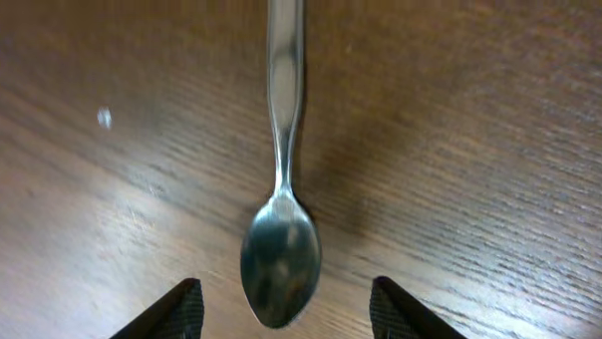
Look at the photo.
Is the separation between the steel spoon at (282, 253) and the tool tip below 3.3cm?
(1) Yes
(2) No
1
